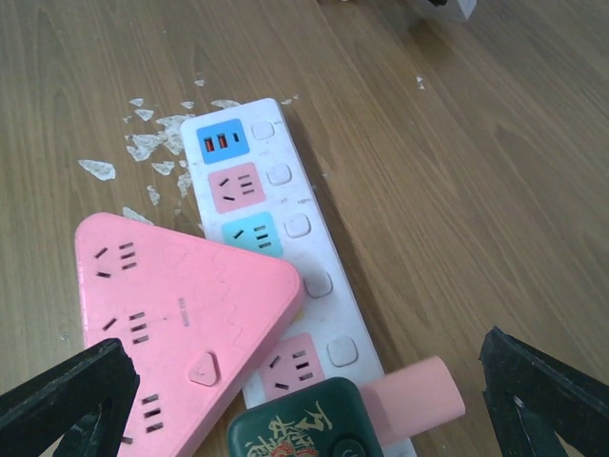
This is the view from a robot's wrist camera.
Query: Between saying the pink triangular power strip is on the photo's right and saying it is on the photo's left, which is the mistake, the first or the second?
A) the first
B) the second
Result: A) the first
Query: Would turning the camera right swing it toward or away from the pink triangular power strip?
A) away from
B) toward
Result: A) away from
